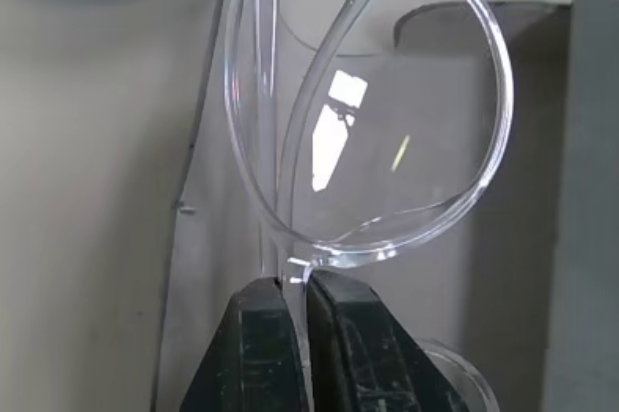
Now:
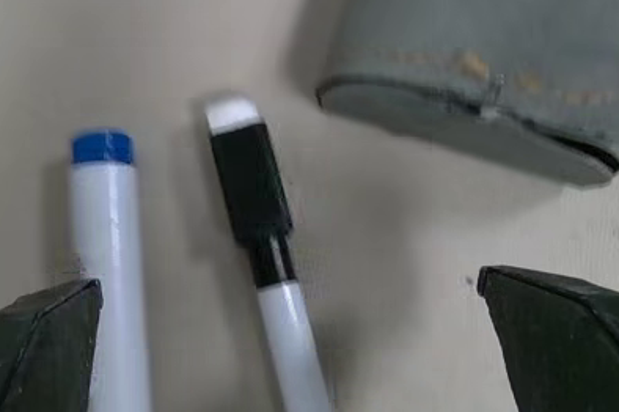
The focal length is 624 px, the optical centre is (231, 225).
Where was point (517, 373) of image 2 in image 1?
on the gripper
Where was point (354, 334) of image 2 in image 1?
out of view
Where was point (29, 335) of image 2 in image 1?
on the gripper
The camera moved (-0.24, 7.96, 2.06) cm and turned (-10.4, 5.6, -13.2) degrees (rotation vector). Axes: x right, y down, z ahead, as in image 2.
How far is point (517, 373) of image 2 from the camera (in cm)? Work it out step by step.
In image 1: it moves with the camera, so can't triangulate
Depth ~ 9.4 cm
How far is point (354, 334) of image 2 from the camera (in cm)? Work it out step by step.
In image 1: out of view, so can't triangulate
Depth ~ 13.0 cm
